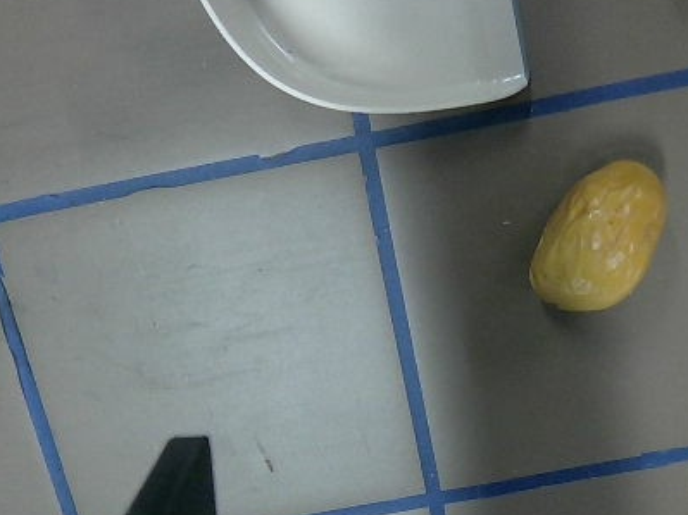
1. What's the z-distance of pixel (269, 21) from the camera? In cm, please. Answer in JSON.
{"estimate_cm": 45.8}
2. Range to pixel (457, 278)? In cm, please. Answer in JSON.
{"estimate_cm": 48.5}
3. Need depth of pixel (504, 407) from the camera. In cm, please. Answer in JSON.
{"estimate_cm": 49.1}
